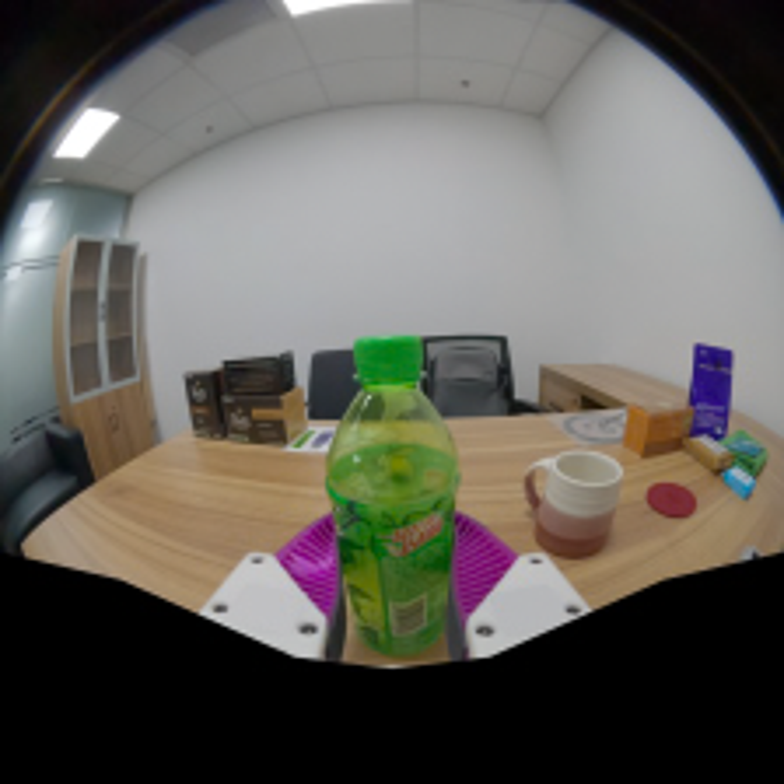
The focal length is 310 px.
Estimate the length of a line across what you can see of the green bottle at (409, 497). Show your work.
Real span ~ 4.3 cm
Endpoints: (330, 497), (453, 497)
Apparent span = 453 - 330 = 123 px
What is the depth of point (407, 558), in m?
0.100
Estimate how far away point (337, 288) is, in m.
1.616
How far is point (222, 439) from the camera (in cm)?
56.8
